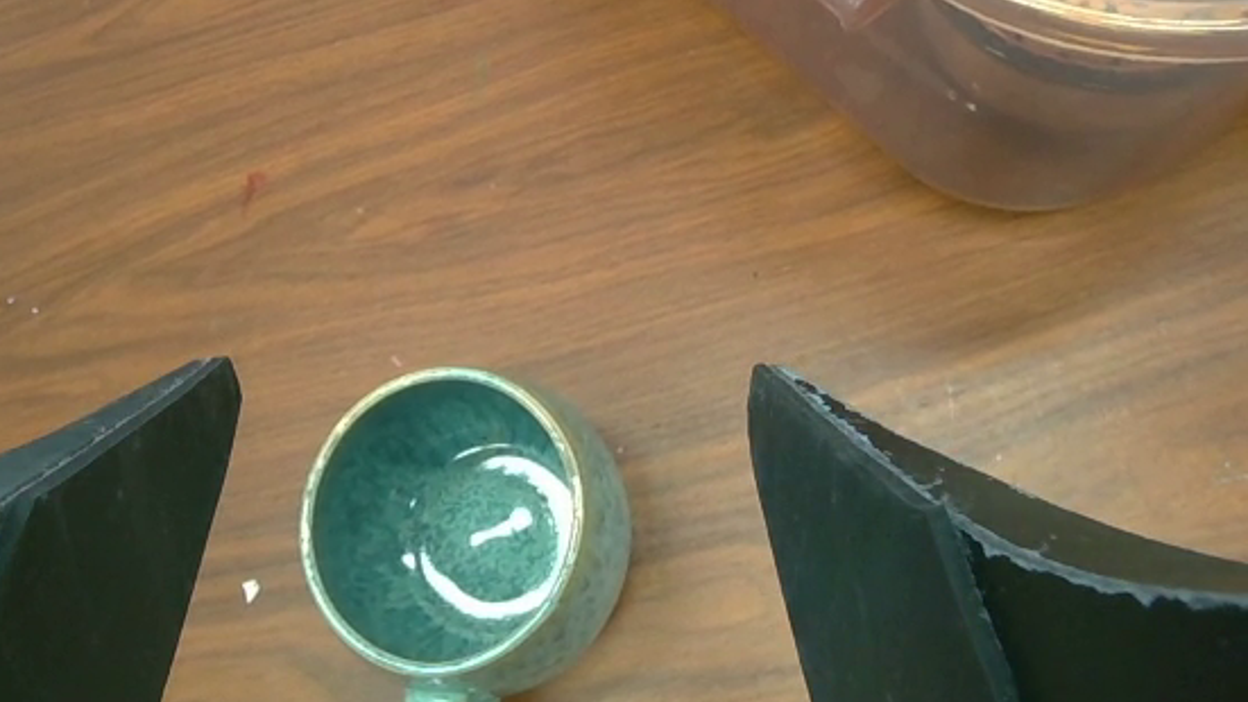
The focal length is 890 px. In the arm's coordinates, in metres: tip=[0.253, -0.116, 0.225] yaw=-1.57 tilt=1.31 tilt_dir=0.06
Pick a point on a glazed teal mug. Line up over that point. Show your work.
Glazed teal mug: at (465, 508)
Going straight down, the gripper lands at: (606, 518)
Gap right in the image ≈ -0.063 m
Gap up in the image ≈ 0.016 m
Image right, in the arm's axes = (cos(yaw), sin(yaw)) = (cos(-1.57), sin(-1.57)) = (0.001, -1.000)
Image up, in the arm's axes = (-sin(yaw), cos(yaw)) = (1.000, 0.001)
Move = gap right · image right + gap up · image up = -0.063 · (0.001, -1.000) + 0.016 · (1.000, 0.001) = (0.016, 0.063) m
Target = tip + move = (0.253, -0.116) + (0.016, 0.063) = (0.269, -0.053) m
Distance to move = √(0.016² + 0.063²) = 0.065 m
Lined up before the move (within 0.02 m)? 0.065 ≥ 0.02, so no
